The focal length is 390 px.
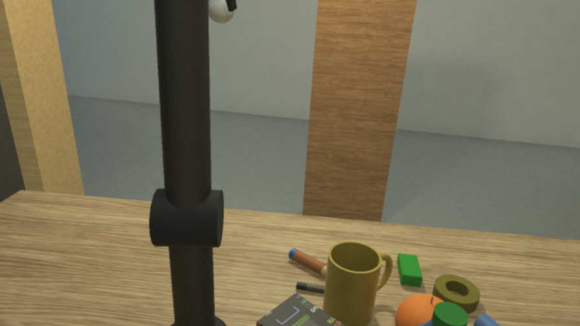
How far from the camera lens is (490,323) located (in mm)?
492

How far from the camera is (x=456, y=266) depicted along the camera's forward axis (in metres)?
0.638

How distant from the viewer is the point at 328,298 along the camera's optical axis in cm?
50.7

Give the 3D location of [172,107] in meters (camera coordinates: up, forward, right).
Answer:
(0.047, 0.327, -0.099)

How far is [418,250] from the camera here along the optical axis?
0.675 meters

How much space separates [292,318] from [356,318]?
0.399 ft

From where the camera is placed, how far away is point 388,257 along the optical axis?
529 mm

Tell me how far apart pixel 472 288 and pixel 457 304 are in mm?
44

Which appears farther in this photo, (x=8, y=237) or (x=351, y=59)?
(x=351, y=59)

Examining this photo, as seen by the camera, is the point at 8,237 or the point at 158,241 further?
the point at 8,237

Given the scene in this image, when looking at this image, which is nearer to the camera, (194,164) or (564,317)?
(194,164)

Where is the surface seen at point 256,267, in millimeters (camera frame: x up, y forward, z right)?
(-164, 609, -52)

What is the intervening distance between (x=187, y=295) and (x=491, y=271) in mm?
495

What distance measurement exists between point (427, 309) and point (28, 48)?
5.195 ft

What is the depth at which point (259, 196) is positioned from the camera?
7.379 feet

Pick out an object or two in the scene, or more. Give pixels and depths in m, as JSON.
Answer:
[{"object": "mug", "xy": [351, 286], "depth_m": 0.477}, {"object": "battery", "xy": [310, 287], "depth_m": 0.560}, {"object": "block", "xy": [409, 270], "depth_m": 0.591}]

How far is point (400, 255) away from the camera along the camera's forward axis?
62.5cm

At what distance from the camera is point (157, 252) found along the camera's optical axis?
0.633m
